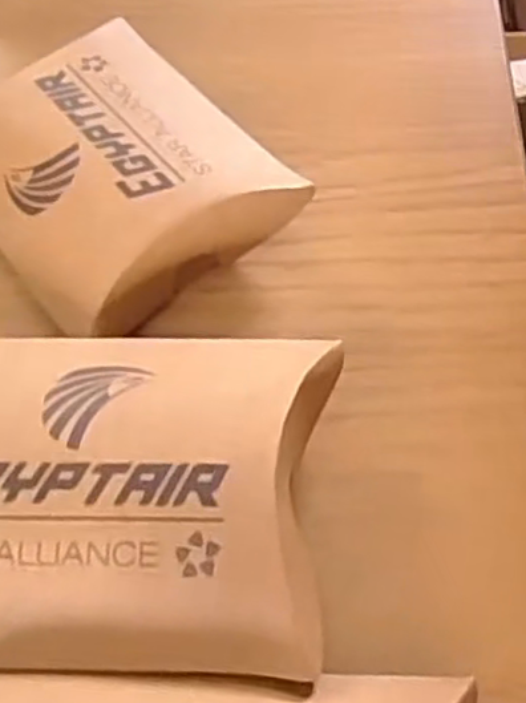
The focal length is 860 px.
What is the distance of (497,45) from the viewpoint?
0.696ft

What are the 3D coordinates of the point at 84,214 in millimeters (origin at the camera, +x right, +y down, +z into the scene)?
(-35, -28, 175)

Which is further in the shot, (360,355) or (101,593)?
(360,355)

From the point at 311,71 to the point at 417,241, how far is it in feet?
0.208

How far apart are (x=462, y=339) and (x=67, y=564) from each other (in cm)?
8.1

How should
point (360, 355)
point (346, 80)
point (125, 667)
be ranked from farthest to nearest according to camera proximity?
point (346, 80)
point (360, 355)
point (125, 667)

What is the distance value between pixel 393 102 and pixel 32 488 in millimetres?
123

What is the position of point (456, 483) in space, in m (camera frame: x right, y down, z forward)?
(0.034, 0.023, 0.151)

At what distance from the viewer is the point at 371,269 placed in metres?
0.179

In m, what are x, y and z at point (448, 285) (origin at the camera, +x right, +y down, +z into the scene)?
(0.038, -0.014, 0.174)

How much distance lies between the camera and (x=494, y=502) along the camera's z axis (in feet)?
0.488

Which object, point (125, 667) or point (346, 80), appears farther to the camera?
point (346, 80)

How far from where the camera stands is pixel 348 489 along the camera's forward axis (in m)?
0.153

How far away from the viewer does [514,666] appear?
0.441ft

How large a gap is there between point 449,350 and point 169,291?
5.8 cm

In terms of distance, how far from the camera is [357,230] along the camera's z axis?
0.185 meters

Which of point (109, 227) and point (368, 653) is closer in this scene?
point (368, 653)

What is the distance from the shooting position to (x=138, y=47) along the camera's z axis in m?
0.204

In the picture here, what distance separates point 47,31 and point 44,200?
0.270 ft

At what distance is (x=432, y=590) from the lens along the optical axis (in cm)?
14.2

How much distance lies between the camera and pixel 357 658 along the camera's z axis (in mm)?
137

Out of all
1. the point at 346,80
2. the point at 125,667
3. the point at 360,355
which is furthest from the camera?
the point at 346,80
